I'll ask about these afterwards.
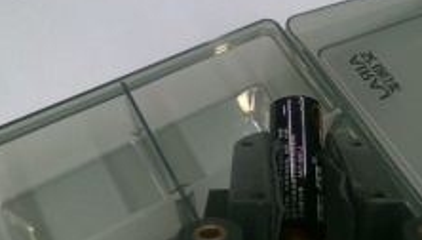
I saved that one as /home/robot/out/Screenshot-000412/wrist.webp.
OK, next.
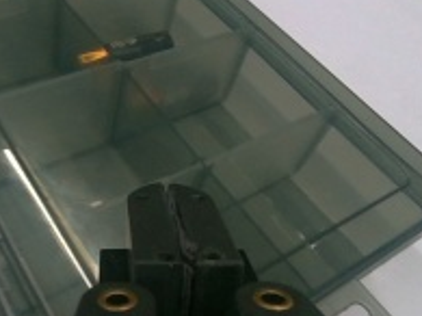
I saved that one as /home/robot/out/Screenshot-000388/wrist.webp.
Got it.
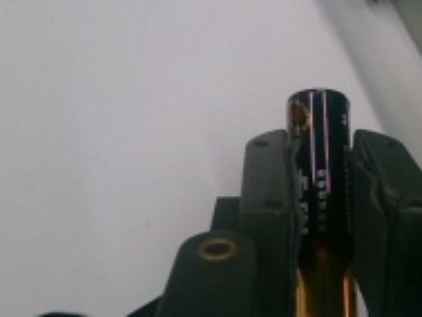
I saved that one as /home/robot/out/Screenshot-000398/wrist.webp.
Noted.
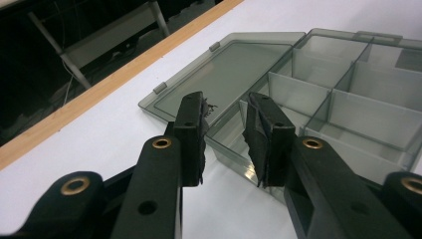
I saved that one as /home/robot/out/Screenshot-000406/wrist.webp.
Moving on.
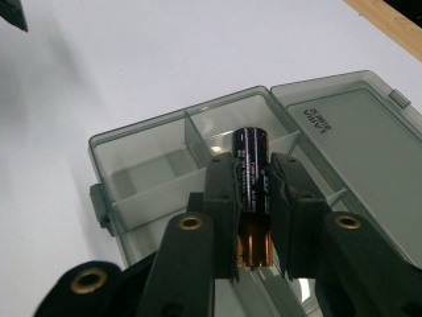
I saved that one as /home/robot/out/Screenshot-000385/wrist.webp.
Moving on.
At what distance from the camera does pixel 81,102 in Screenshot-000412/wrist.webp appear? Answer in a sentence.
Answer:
From where the picture was taken, pixel 81,102 in Screenshot-000412/wrist.webp is about 15.0 cm away.
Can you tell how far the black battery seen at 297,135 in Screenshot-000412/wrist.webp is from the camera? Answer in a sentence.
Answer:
The z-distance from the camera to the black battery seen at 297,135 in Screenshot-000412/wrist.webp is 10.3 cm.
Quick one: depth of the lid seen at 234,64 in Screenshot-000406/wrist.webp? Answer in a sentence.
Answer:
The camera is separated from the lid seen at 234,64 in Screenshot-000406/wrist.webp by 32.2 cm.
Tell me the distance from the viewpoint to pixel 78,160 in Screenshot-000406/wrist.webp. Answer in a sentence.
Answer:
The range from the camera to pixel 78,160 in Screenshot-000406/wrist.webp is 26.0 cm.
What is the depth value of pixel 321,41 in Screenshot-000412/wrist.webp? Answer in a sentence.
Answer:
Looking through the camera, pixel 321,41 in Screenshot-000412/wrist.webp is about 20.5 cm away.
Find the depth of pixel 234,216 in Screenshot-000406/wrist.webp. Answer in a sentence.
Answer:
Pixel 234,216 in Screenshot-000406/wrist.webp lies at roughly 17.4 cm from the camera.
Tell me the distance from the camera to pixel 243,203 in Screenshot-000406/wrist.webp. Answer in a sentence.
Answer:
The camera sees pixel 243,203 in Screenshot-000406/wrist.webp at a depth of 18.0 cm.
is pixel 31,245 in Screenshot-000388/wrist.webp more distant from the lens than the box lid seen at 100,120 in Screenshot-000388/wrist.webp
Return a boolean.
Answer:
False
